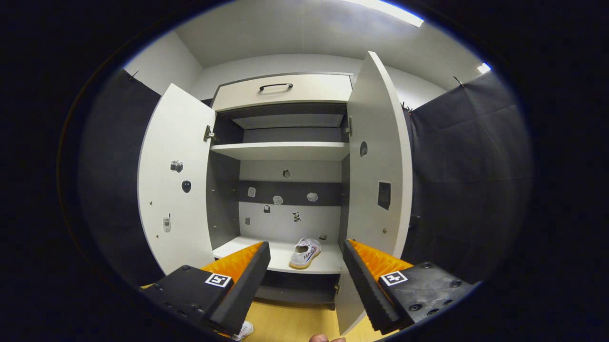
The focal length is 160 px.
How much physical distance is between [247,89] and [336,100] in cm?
32.7

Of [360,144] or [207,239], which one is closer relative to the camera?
[360,144]

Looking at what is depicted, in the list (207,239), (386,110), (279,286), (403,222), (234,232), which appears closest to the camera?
(403,222)

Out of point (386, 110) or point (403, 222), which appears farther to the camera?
point (386, 110)

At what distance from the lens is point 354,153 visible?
0.38 metres

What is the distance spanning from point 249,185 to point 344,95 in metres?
0.62

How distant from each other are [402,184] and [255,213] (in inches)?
27.17

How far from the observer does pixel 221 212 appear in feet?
1.78

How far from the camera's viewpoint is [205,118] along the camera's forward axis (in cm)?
39.7

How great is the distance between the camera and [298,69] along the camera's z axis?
1.10 meters

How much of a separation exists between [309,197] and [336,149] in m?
0.32

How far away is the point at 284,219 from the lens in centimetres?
69.4

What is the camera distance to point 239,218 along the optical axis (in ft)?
2.28

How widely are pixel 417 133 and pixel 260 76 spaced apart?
1150mm

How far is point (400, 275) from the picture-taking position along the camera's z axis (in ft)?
0.19

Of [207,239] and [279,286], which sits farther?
[279,286]

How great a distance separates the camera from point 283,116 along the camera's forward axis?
56.8 centimetres

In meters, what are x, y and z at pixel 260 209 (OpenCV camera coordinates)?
(-0.218, 0.195, 0.707)

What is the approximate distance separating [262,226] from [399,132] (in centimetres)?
72.1

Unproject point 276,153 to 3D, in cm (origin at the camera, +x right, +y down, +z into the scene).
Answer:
(-10.8, -8.9, 55.7)

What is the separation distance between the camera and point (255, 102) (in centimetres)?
44.3

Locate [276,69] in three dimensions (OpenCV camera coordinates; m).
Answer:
(-0.273, -1.125, 1.101)

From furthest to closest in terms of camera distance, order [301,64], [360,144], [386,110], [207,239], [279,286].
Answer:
[301,64] → [279,286] → [207,239] → [360,144] → [386,110]
